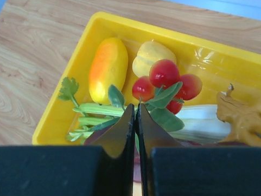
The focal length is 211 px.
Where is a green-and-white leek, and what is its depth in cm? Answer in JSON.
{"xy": [206, 120], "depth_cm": 25.6}
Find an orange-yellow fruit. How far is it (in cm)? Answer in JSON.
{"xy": [107, 68], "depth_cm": 31.8}
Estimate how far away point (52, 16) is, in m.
0.49
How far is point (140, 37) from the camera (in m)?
0.33
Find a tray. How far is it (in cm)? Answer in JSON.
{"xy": [211, 57], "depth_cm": 27.7}
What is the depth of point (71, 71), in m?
0.35
